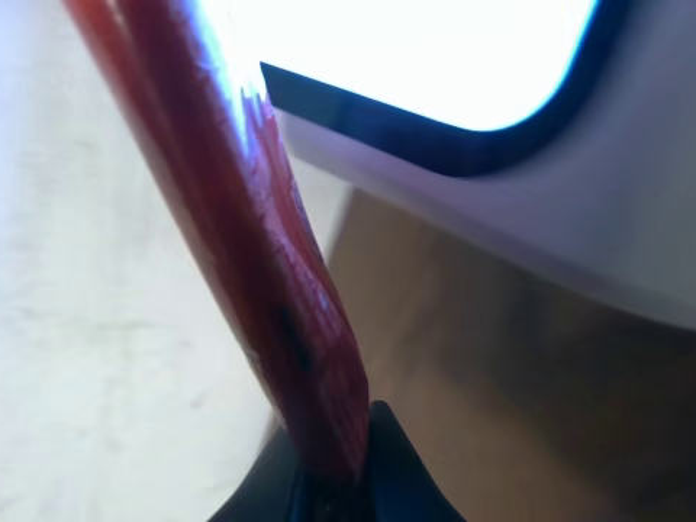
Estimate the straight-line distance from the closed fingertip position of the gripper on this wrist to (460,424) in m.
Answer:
0.07

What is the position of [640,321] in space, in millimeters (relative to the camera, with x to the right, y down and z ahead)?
(63, 13, 104)

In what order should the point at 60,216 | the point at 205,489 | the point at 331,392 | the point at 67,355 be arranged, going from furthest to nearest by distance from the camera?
the point at 205,489
the point at 67,355
the point at 60,216
the point at 331,392

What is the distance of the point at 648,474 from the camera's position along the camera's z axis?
105 mm

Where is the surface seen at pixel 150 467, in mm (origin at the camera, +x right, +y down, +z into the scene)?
(-109, 113, 253)

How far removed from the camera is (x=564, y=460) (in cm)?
12.1

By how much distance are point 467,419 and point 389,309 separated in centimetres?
4.9

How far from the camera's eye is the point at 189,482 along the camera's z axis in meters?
0.28

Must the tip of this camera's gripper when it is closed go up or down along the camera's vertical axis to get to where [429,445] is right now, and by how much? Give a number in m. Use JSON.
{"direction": "down", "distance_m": 0.029}

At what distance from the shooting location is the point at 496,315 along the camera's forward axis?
0.454 feet

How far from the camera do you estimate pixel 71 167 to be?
0.14 meters

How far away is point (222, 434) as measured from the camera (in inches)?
10.36

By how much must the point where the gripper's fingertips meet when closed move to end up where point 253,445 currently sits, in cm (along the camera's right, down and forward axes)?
(-5.4, 7.9, 18.9)

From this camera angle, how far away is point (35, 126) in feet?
0.44

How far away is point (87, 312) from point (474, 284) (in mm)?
143

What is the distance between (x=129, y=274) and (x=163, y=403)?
0.08m

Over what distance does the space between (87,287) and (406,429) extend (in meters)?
0.13

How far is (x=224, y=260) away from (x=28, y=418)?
191mm

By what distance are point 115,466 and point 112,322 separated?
0.332 ft

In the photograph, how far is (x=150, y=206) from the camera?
0.538ft

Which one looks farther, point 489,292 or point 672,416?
point 489,292

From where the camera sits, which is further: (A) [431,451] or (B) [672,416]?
(A) [431,451]

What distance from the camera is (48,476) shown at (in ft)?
0.73

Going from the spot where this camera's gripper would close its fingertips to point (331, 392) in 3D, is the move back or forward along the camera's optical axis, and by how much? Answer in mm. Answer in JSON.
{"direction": "back", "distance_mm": 23}

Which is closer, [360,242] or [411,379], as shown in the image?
[411,379]

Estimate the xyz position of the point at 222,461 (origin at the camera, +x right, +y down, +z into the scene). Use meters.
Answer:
(-0.076, 0.121, 0.280)

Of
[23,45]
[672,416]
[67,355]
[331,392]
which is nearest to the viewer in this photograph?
[331,392]
